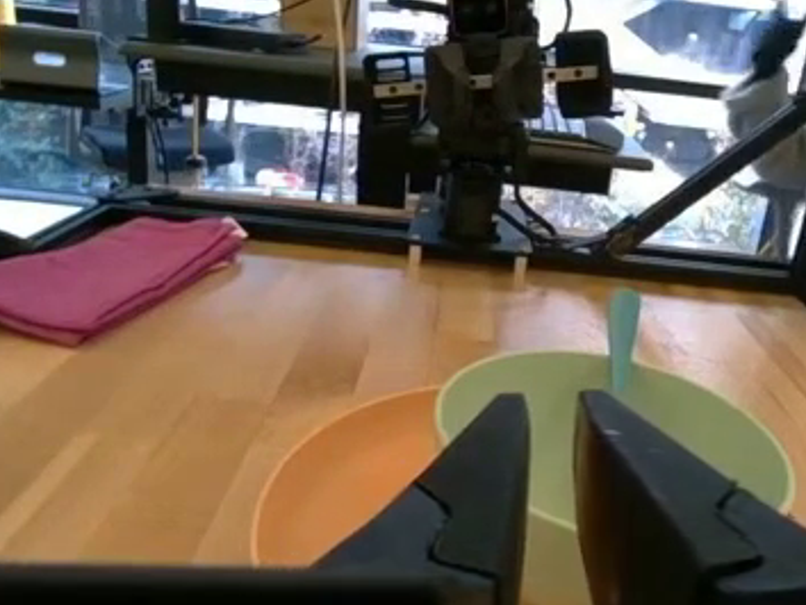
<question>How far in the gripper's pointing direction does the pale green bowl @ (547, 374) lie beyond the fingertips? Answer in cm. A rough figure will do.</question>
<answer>25 centimeters</answer>
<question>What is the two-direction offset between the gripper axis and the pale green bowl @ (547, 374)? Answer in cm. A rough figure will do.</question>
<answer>right 2 centimeters, then down 11 centimeters</answer>
